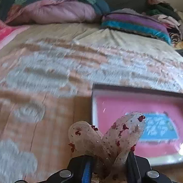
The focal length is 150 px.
Q1. Is the blue card at pixel (x=159, y=129) out past 20 centimeters from the camera? Reply YES or NO.
A1. YES

Q2. Is the sheer fabric bow at pixel (x=108, y=149) out past 9 centimeters from the camera? Reply YES or NO.
A2. YES

Q3. Is point (x=72, y=88) out past 30 centimeters from the camera? Reply YES or NO.
A3. YES

Q4. Is point (x=138, y=145) out past 20 centimeters from the camera? Reply YES or NO.
A4. YES

